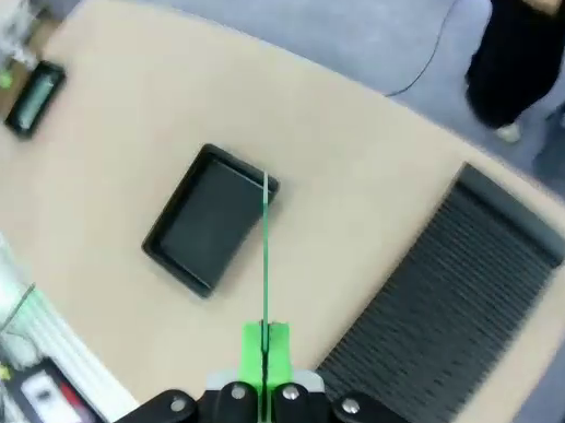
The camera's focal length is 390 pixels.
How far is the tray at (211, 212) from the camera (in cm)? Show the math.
Actual size ≈ 12.5 cm
Edge pixels: (172, 196), (241, 240)
Size in the image = sqrt((241 - 172)^2 + (240 - 196)^2) = 82 px
Distance from the camera = focal length * actual size / size in the image = 390 * 12.5 / 82 = 59.5 cm
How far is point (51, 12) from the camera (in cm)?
168.0
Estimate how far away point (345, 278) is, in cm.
49.7
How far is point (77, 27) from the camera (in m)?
0.79
